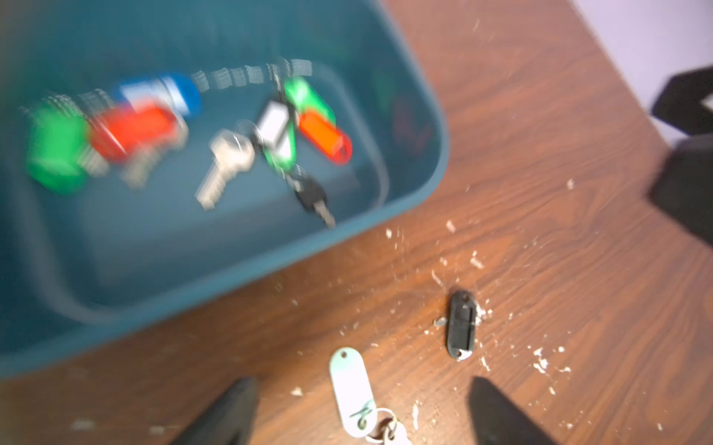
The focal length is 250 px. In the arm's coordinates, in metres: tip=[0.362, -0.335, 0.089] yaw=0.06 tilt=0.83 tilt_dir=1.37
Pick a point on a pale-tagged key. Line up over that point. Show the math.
Pale-tagged key: at (353, 388)
Where the gripper would land: (325, 360)
Gap right in the image ≈ 0.018 m
Gap up in the image ≈ -0.015 m
Image right, in the arm's axes = (cos(yaw), sin(yaw)) = (cos(0.06), sin(0.06)) = (0.998, 0.060)
Image up, in the arm's axes = (-sin(yaw), cos(yaw)) = (-0.060, 0.998)
Move = gap right × image right + gap up × image up = 0.018 × (0.998, 0.060) + (-0.015) × (-0.060, 0.998) = (0.019, -0.014) m
Target = tip + move = (0.362, -0.335) + (0.019, -0.014) = (0.381, -0.349) m
Distance to move = √(0.019² + (-0.014)²) = 0.024 m
Lined up to begin with (within 0.02 m)? 0.024 ≥ 0.02, so no
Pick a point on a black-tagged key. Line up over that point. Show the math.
Black-tagged key: at (461, 324)
Where the gripper would land: (325, 360)
Gap right in the image ≈ 0.103 m
Gap up in the image ≈ 0.021 m
Image right, in the arm's axes = (cos(yaw), sin(yaw)) = (cos(0.06), sin(0.06)) = (0.998, 0.060)
Image up, in the arm's axes = (-sin(yaw), cos(yaw)) = (-0.060, 0.998)
Move = gap right × image right + gap up × image up = 0.103 × (0.998, 0.060) + 0.021 × (-0.060, 0.998) = (0.102, 0.027) m
Target = tip + move = (0.362, -0.335) + (0.102, 0.027) = (0.464, -0.308) m
Distance to move = √(0.102² + 0.027²) = 0.106 m
Lined up to begin with (within 0.02 m)? 0.106 ≥ 0.02, so no
